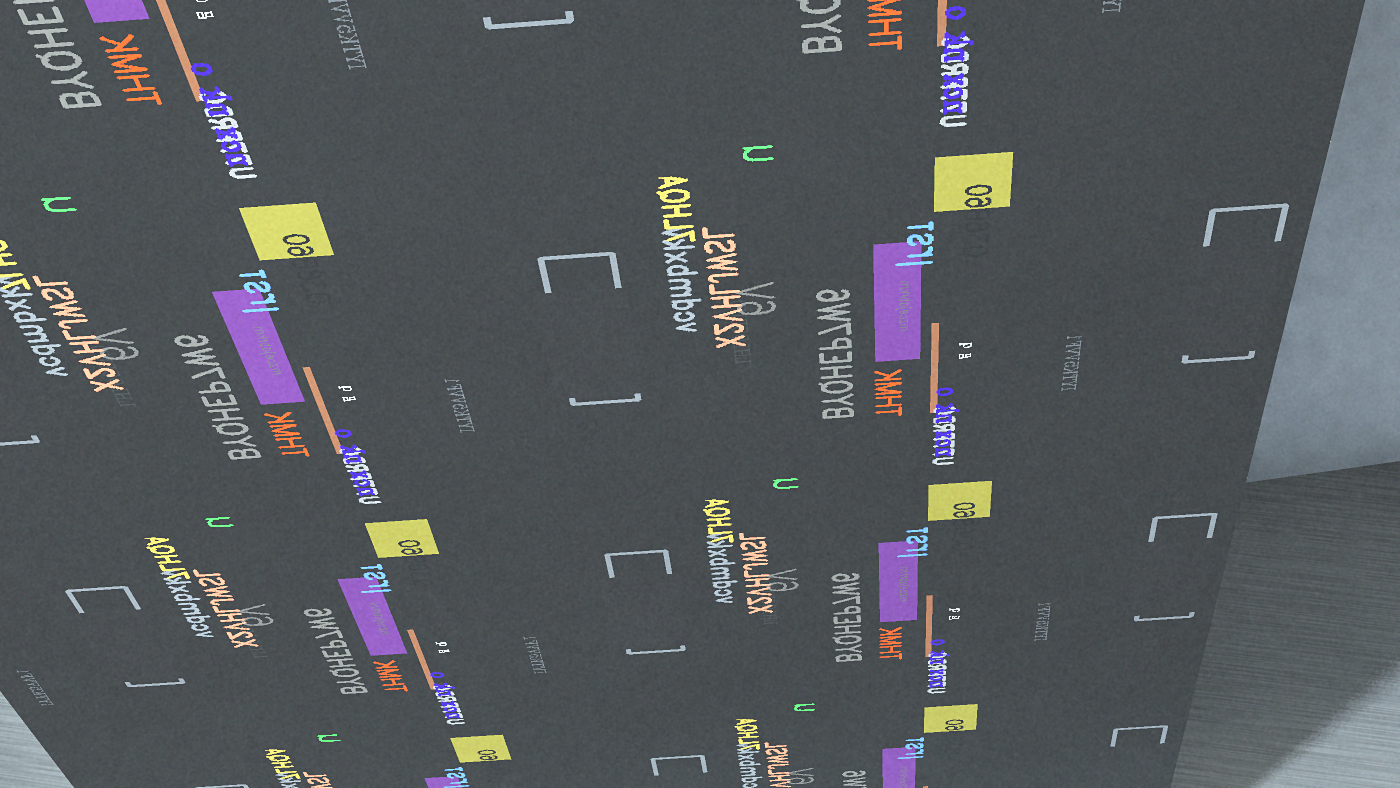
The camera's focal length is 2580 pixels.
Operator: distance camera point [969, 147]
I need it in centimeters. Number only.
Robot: 27.8
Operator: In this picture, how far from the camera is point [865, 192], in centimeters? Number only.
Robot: 28.5
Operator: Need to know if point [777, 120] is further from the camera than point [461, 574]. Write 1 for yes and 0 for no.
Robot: 0
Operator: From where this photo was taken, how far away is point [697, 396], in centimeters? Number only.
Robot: 32.2
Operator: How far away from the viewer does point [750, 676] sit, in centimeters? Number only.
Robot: 39.8
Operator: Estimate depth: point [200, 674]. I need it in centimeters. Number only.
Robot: 38.9
